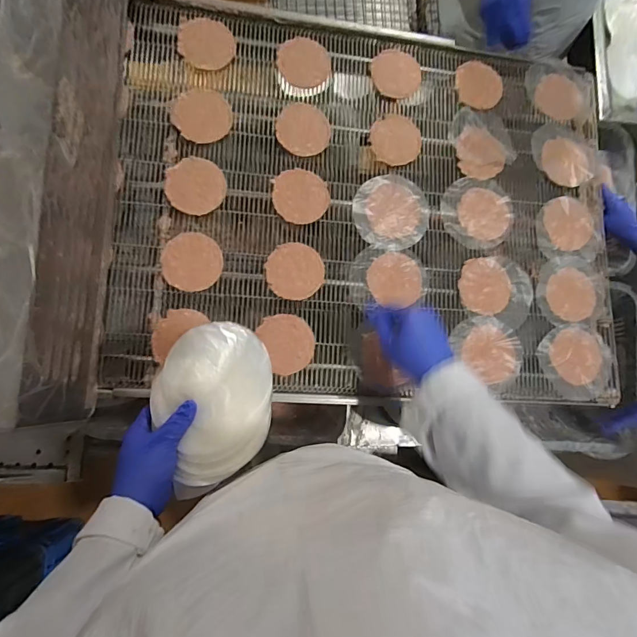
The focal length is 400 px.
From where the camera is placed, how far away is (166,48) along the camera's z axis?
25.89 inches

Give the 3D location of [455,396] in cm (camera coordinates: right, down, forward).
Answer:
(14.9, 8.5, 42.7)

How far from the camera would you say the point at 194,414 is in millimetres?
458

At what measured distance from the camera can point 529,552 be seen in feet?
0.574

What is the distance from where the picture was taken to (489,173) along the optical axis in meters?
0.676

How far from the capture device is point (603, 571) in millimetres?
166

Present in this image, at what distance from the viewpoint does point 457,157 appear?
0.682 m

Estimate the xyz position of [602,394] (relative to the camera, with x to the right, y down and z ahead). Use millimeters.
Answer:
(461, 125, 633)

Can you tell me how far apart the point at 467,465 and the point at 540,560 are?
0.837 feet

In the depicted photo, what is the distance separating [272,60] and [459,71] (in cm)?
32.1

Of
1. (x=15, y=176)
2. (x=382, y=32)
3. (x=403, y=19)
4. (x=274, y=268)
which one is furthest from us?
(x=403, y=19)

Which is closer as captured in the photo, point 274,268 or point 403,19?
point 274,268

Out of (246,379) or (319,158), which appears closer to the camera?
(246,379)

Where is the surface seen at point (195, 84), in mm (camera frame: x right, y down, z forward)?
(-191, -363, 651)

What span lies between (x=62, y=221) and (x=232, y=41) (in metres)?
0.436

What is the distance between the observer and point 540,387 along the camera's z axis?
2.007 feet

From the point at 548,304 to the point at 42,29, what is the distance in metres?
0.731

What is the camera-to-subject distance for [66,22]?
443mm

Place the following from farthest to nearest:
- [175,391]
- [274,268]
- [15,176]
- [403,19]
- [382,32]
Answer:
1. [403,19]
2. [382,32]
3. [274,268]
4. [175,391]
5. [15,176]

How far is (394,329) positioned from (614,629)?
36.2 cm

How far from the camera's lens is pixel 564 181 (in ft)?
2.281

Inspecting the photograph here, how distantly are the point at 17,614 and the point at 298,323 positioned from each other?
16.44 inches

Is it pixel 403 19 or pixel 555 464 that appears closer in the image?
pixel 555 464
